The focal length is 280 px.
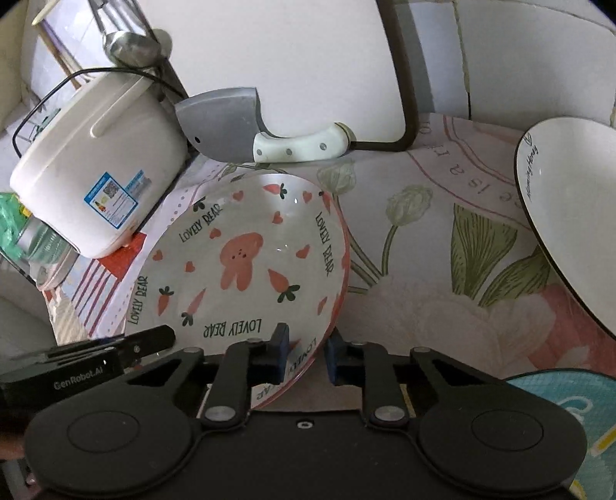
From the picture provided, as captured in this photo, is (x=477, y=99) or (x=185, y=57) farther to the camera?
(x=185, y=57)

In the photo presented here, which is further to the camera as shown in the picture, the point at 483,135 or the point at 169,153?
the point at 169,153

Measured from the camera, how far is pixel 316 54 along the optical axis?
19.2 cm

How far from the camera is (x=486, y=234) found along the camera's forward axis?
6.42 inches

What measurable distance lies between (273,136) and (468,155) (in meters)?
0.200

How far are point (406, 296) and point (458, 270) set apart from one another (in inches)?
1.46

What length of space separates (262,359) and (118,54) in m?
0.382

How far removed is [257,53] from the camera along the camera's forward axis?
0.701ft

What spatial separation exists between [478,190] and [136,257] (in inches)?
14.79

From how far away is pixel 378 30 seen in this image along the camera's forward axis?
0.493ft

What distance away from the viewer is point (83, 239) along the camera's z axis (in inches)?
11.84

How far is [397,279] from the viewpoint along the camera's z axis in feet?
0.577

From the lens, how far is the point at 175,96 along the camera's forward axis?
321 millimetres

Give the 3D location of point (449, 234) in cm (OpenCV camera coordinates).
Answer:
(9.7, -2.2, 17.5)

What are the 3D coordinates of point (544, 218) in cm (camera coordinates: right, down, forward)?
(15.8, -3.2, 13.8)

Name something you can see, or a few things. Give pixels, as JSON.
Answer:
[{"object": "white bowl", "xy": [570, 215]}]

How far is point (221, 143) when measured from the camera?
325mm

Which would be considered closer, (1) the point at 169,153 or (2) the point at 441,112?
(2) the point at 441,112
